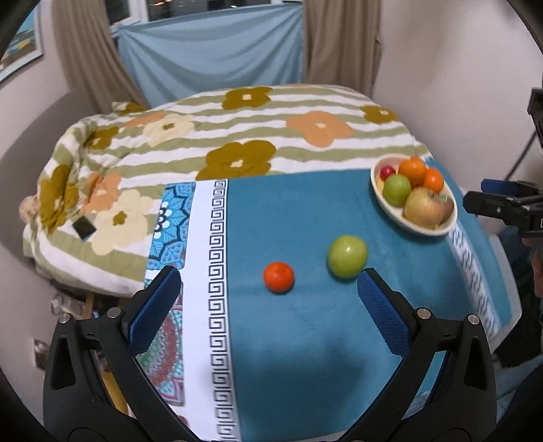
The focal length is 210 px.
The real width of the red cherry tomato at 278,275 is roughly 3.8 cm.
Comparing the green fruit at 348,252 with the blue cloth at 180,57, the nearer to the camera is the green fruit.
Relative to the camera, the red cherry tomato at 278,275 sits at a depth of 24.3 cm.
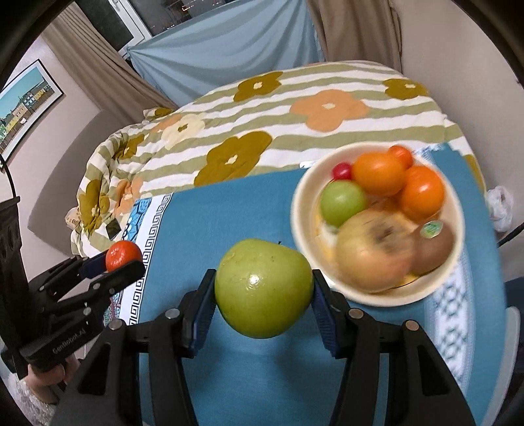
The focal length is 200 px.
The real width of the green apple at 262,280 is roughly 4.9 cm.
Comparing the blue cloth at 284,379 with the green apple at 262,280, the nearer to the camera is the green apple.
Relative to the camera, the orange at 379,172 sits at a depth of 16.5 cm.
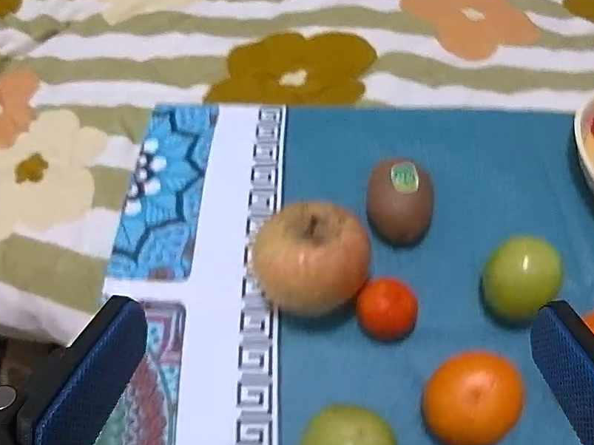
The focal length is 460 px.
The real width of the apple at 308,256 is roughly 7.0 cm.
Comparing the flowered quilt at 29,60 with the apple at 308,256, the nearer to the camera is the apple.
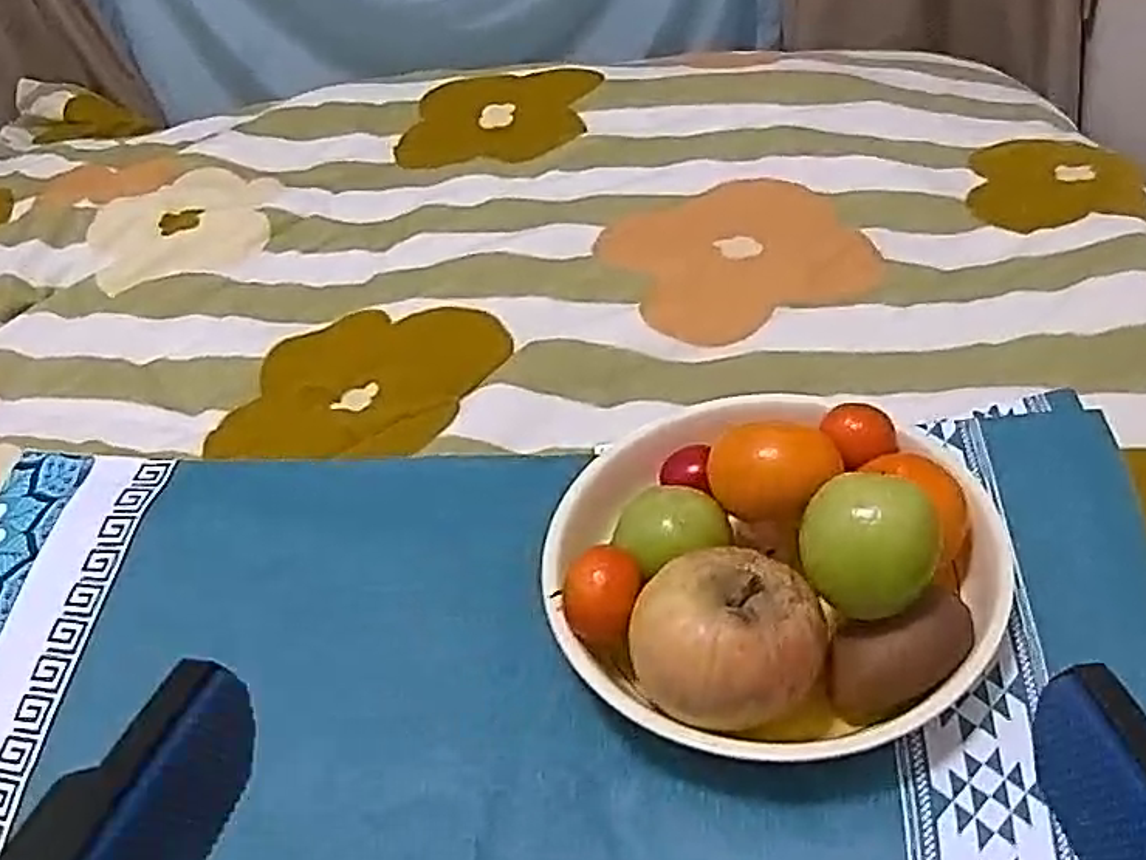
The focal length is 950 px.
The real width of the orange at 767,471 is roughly 4.0 cm.
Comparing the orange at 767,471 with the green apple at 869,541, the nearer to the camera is the green apple.
